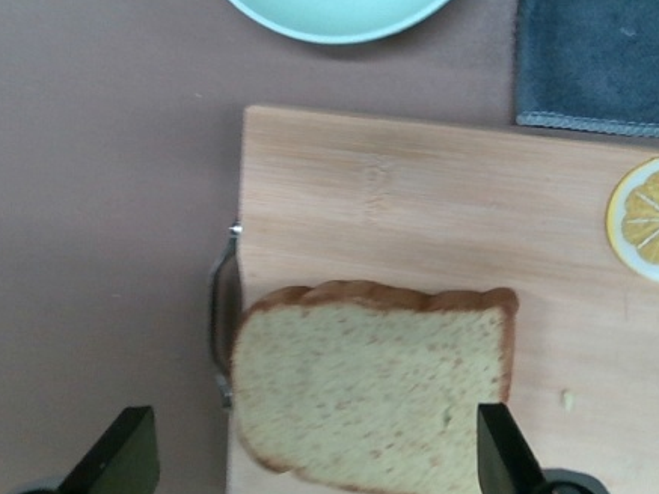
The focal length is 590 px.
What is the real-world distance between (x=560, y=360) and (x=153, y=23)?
26.8cm

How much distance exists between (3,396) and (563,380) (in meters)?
0.35

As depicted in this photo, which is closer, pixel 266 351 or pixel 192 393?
pixel 266 351

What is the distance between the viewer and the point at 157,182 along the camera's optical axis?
32.4 cm

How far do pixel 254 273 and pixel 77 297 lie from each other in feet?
0.40

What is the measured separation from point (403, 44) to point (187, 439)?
0.26 metres

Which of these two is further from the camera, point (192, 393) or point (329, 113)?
point (192, 393)

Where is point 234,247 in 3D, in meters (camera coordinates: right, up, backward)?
(-0.051, 0.000, -0.322)

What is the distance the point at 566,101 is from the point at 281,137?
0.442 ft

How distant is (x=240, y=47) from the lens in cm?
29.1

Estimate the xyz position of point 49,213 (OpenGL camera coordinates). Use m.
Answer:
(-0.164, 0.020, -0.347)

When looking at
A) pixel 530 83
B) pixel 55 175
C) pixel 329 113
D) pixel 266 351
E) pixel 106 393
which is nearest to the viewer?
pixel 530 83

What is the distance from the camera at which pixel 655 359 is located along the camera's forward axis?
27.3 cm

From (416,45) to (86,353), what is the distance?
0.27 meters

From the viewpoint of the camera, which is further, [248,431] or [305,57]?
[248,431]

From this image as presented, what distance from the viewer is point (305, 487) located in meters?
0.34

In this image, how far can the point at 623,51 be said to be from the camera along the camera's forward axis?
24.4 cm

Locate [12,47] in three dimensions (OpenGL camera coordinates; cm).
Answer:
(-17.5, 11.1, -32.2)

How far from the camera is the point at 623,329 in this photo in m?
0.27

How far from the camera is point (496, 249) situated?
0.28m

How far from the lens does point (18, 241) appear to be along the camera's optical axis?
358 millimetres

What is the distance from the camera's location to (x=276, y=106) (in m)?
0.28

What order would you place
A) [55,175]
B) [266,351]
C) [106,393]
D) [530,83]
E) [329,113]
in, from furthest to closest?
[106,393], [55,175], [266,351], [329,113], [530,83]
